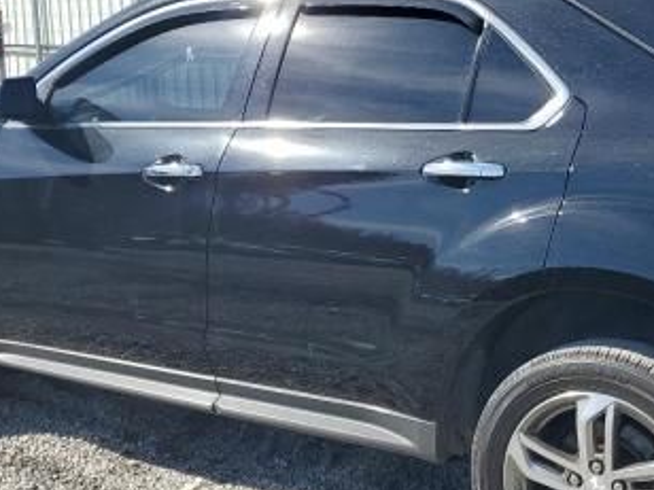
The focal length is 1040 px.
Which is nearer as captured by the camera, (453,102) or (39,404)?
(453,102)

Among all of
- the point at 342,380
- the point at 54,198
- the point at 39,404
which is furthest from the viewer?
the point at 39,404

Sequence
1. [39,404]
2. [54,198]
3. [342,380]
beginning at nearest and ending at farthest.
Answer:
[342,380] → [54,198] → [39,404]

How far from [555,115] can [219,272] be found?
1.22m

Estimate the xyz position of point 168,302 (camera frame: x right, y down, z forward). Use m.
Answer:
(-0.53, 0.19, 3.58)

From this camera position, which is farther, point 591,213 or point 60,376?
point 60,376

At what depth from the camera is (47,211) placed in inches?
154

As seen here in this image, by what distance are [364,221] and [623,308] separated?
0.79 m

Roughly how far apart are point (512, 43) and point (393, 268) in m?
0.73

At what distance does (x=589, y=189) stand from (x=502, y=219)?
9.9 inches

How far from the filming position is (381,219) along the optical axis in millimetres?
3044

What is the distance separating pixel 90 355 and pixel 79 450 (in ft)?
1.58

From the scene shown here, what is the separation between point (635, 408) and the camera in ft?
8.62

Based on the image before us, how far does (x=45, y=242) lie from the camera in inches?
155

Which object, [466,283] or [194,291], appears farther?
[194,291]

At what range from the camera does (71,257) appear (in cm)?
386

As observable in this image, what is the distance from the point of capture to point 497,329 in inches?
116

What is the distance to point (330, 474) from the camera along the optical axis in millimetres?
3843

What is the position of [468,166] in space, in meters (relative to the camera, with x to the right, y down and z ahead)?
(0.40, -0.22, 2.90)

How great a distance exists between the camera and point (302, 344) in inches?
128

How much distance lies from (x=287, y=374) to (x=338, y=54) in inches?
40.7

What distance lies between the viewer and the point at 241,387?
11.4 ft

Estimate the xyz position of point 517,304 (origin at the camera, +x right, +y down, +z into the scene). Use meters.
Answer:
(0.52, 0.16, 2.84)
